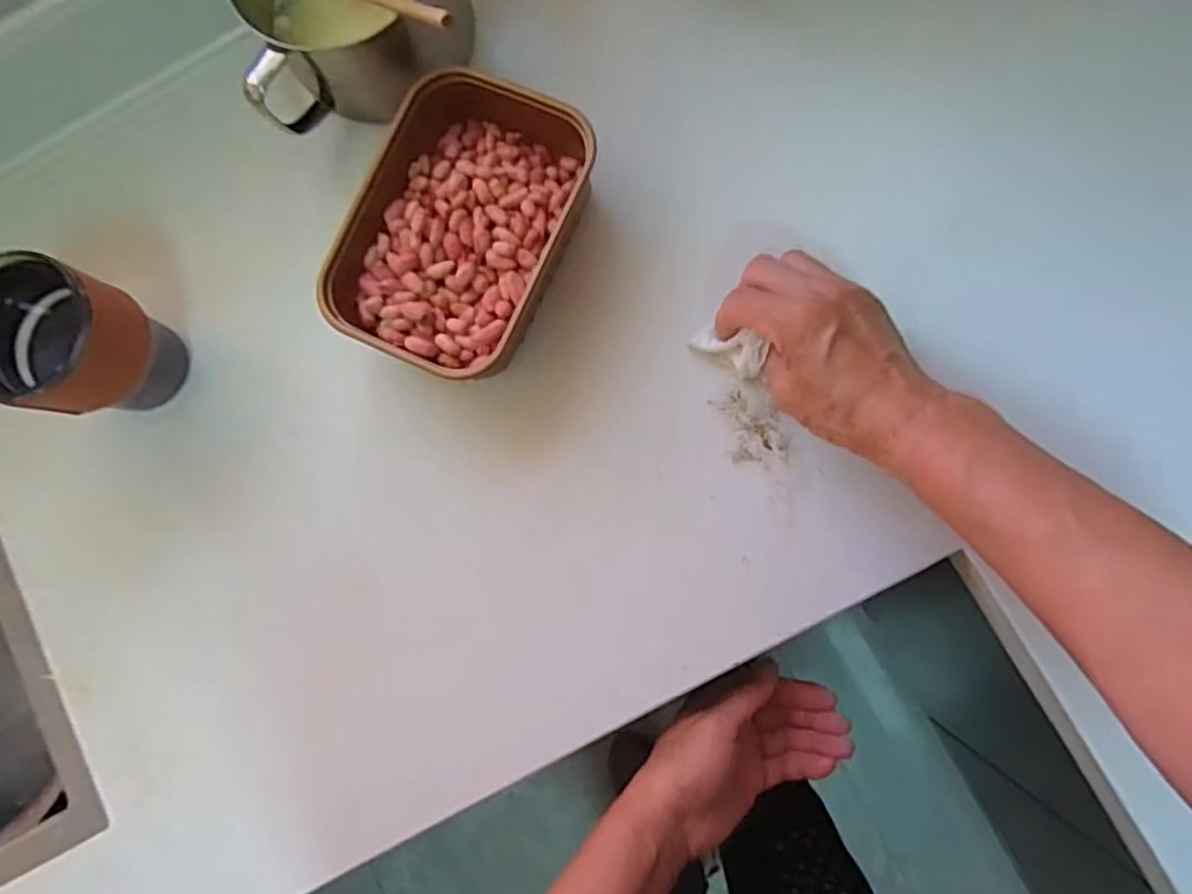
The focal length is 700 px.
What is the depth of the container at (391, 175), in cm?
45.6
